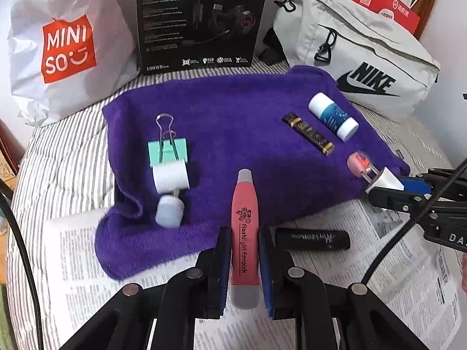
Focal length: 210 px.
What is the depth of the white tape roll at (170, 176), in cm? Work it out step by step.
Real span ≈ 2.6 cm
Opposite edges: (167, 162), (173, 190)
Apparent span = √((173 - 167)² + (190 - 162)²) = 29 px
Distance from the camera = focal length · real span / apparent span = 210 · 2.6 / 29 = 18.8 cm
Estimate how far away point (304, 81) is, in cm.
30.8
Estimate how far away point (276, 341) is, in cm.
13.6
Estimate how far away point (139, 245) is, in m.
0.14
